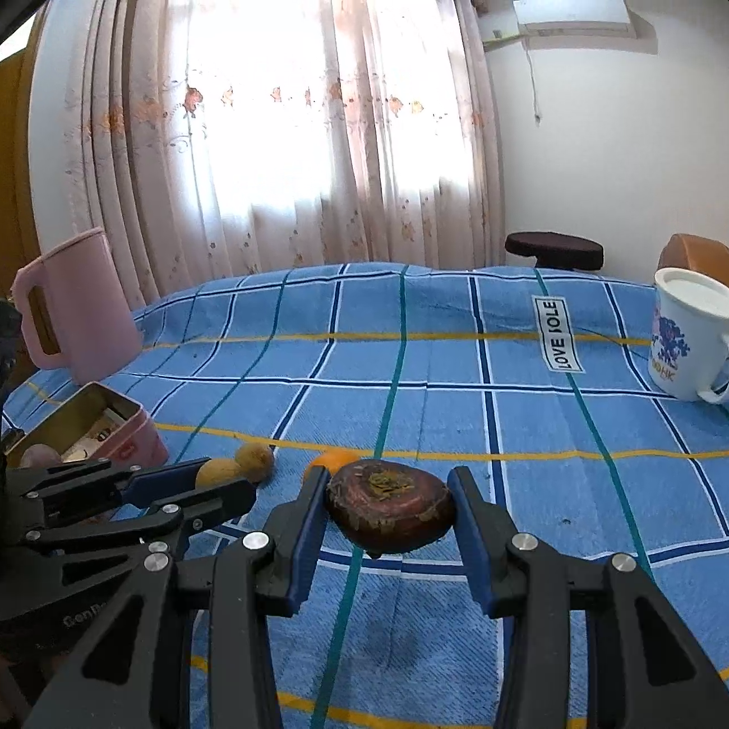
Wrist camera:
Query: Which has the lower depth value, the tan round fruit at x=216, y=471 or the orange at x=333, y=457?
Result: the tan round fruit
Query: Tell me if the dark reddish-brown flattened fruit at x=390, y=504 is wider than 70 mm.
Result: no
Query: Camera-to-blue checked cloth at x=552, y=427 range? I need it in mm.
Result: about 221 mm
Query: Distance from the dark reddish-brown flattened fruit at x=390, y=504 to the pink tin at x=129, y=435? I need it in mm.
Result: about 212 mm
Query: Who is nearer to the camera, the pink tin at x=129, y=435 or the dark reddish-brown flattened fruit at x=390, y=504?
Result: the dark reddish-brown flattened fruit
